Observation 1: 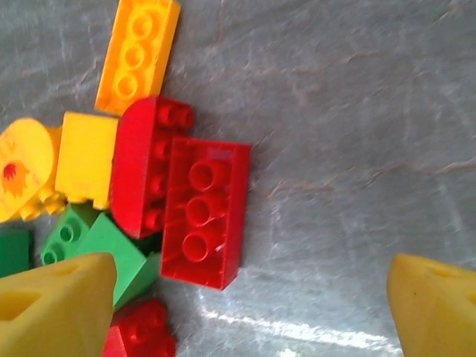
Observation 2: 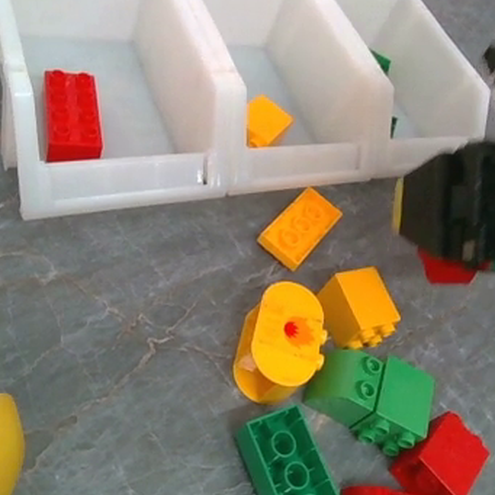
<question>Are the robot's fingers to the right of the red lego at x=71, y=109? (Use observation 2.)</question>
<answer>yes</answer>
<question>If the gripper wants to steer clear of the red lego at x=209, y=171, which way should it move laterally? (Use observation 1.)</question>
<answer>right</answer>
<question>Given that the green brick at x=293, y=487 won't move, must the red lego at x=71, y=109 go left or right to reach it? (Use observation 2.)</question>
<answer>right</answer>
